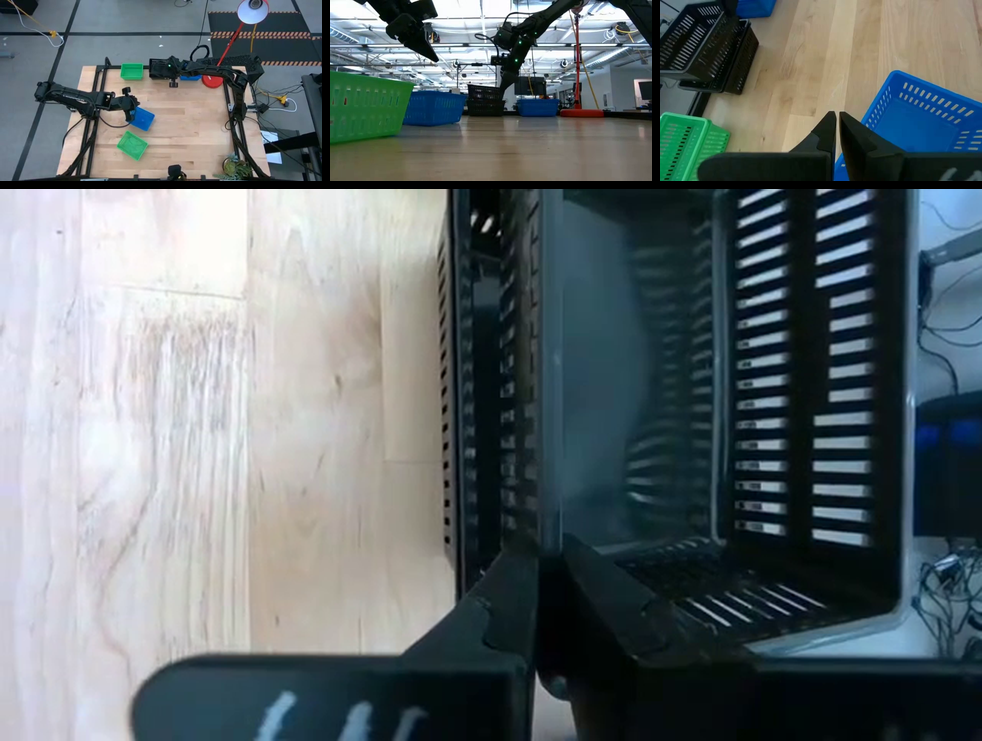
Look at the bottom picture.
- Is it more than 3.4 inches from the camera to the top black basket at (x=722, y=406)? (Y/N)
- Y
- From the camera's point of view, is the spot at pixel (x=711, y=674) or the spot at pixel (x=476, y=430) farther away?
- The spot at pixel (x=476, y=430)
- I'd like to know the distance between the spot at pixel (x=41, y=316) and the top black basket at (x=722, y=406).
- Roughly 8.8 inches
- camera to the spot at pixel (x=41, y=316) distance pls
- Roughly 5.7 inches
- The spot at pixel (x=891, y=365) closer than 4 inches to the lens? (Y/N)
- N
